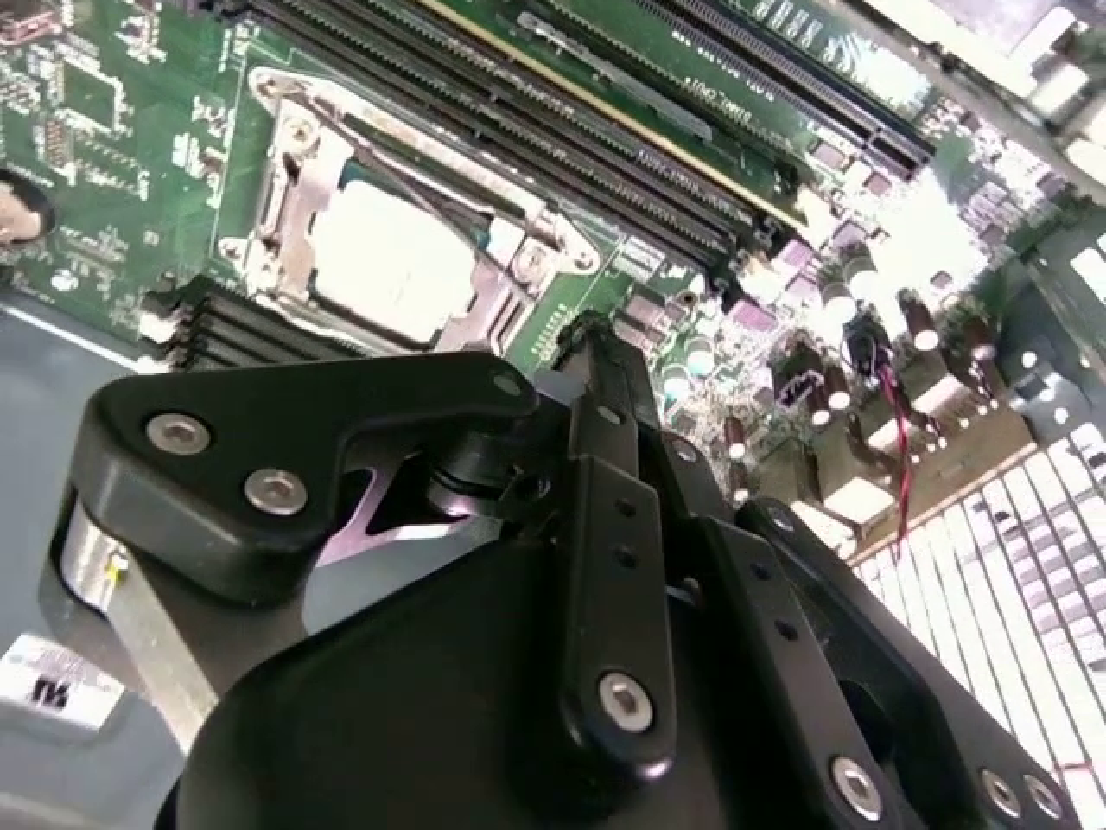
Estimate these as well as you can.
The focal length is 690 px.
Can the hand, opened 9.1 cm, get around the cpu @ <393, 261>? Yep.
